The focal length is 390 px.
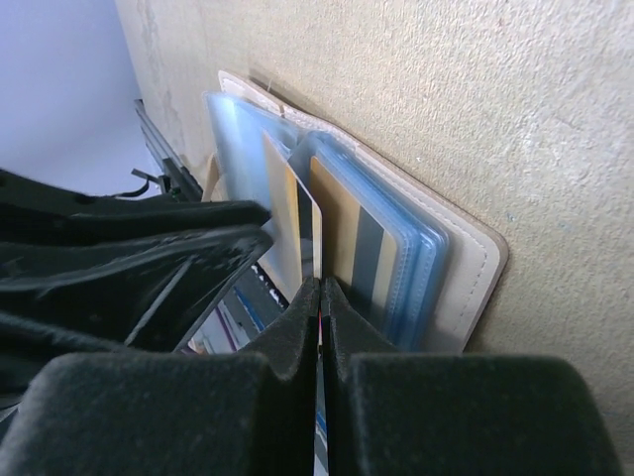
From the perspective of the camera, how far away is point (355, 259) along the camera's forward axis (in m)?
0.130

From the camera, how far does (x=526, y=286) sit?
0.088 m

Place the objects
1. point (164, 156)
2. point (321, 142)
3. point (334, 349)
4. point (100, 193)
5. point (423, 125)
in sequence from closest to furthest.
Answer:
point (334, 349) < point (423, 125) < point (321, 142) < point (164, 156) < point (100, 193)

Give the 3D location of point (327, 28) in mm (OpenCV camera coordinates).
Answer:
(1, -68, 123)

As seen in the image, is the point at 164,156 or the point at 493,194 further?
the point at 164,156

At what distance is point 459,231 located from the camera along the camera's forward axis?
0.323ft

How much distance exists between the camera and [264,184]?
7.06 inches

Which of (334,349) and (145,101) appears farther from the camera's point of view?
(145,101)

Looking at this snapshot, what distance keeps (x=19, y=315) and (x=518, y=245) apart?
0.545ft

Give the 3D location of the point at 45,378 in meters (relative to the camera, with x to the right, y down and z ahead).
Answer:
(-0.024, 0.012, 0.033)

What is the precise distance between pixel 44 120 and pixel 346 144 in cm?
61.2

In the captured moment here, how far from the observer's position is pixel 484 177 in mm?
89

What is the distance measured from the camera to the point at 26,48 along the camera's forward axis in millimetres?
506

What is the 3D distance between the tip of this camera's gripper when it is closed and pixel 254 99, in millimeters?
87

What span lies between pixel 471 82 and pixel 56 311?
6.38 inches

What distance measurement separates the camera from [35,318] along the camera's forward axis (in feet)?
0.475

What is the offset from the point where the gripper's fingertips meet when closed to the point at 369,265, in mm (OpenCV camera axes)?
(16, -9, -28)

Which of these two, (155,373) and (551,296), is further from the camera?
(551,296)

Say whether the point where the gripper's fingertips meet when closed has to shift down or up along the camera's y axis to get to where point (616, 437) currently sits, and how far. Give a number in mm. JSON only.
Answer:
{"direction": "down", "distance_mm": 25}

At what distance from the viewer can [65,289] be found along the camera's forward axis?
14.7cm

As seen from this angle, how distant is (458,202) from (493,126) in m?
0.022

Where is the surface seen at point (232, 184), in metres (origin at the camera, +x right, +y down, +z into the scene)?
(-0.050, -0.032, 0.212)

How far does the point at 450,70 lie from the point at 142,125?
2.113 feet

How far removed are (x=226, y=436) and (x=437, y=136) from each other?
0.087 meters

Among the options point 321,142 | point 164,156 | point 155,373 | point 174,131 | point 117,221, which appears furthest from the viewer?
point 164,156

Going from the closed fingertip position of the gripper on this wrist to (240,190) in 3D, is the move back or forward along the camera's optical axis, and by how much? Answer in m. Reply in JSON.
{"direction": "forward", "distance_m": 0.057}

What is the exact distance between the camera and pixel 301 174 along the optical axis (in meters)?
0.145
